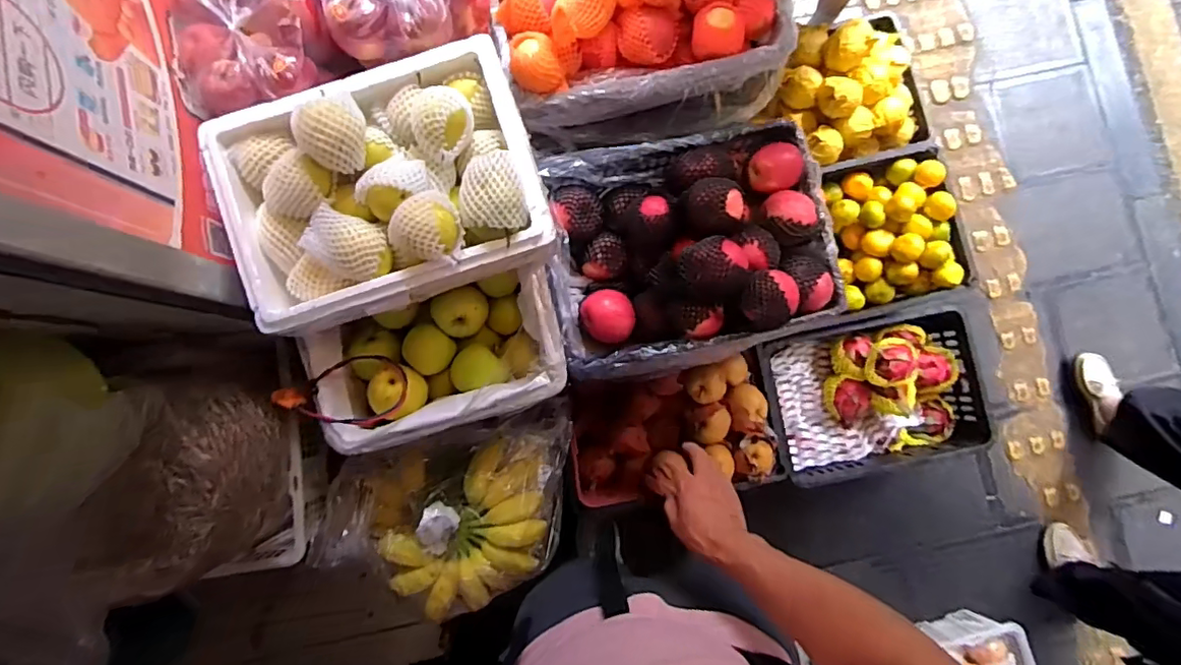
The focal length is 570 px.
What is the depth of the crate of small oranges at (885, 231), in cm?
131.3
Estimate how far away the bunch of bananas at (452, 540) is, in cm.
90.4
